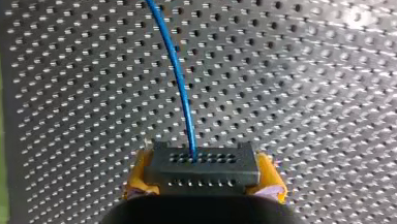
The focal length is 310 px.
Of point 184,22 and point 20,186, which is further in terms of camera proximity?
point 20,186

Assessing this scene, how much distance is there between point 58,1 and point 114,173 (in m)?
0.22

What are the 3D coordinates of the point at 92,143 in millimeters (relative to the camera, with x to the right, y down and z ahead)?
(-139, 41, 407)

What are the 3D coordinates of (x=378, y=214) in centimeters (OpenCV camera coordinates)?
(22.8, 13.0, 39.3)

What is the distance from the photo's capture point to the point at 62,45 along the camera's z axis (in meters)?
0.36

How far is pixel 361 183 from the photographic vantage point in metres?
0.38

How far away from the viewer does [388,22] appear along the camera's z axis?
314 mm

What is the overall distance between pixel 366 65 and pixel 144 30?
241 mm

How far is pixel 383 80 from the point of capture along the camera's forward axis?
334mm

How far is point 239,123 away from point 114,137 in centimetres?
16.0

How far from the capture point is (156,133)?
1.273 feet

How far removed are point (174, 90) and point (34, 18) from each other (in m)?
0.17

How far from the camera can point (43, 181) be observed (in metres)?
0.43

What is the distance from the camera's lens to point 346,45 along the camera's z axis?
0.33 metres

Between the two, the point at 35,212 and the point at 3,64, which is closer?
the point at 3,64

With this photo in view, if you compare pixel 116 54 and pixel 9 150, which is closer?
pixel 116 54

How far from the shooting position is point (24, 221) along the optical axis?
1.535ft
